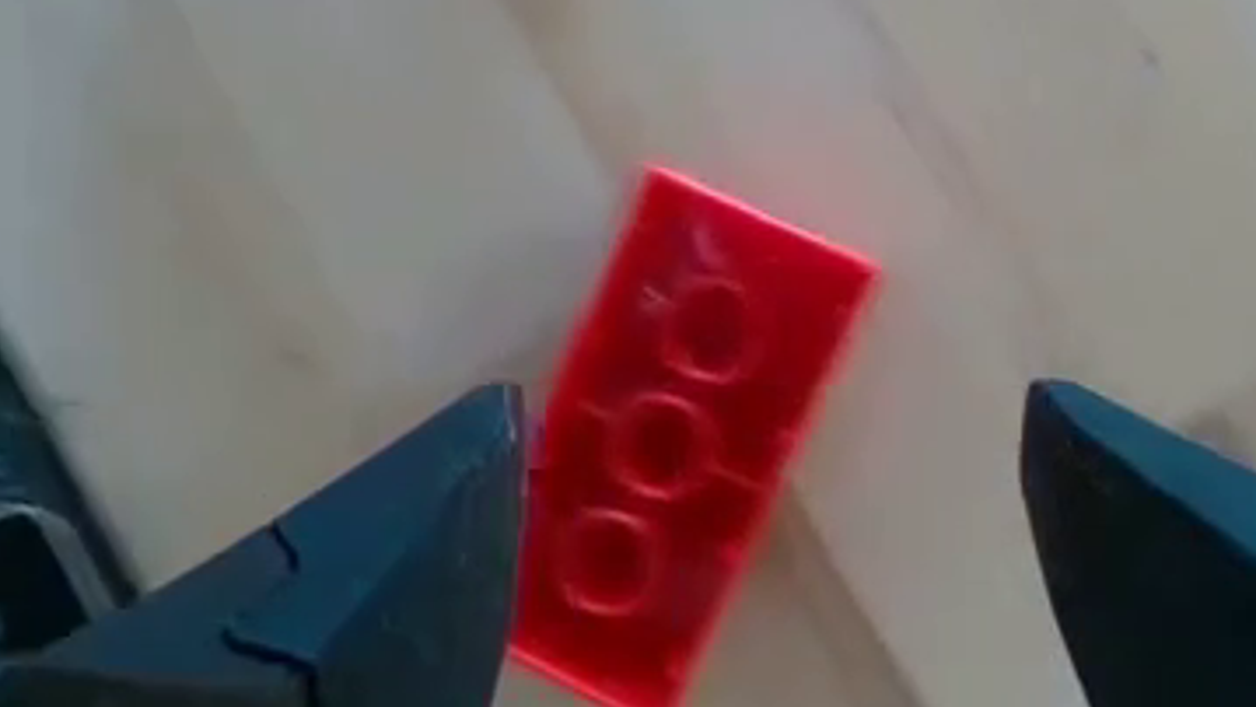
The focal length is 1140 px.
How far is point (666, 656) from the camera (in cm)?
14.1
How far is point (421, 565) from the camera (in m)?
0.073
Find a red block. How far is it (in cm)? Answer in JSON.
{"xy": [701, 358], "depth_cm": 14.2}
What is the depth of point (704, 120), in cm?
16.3
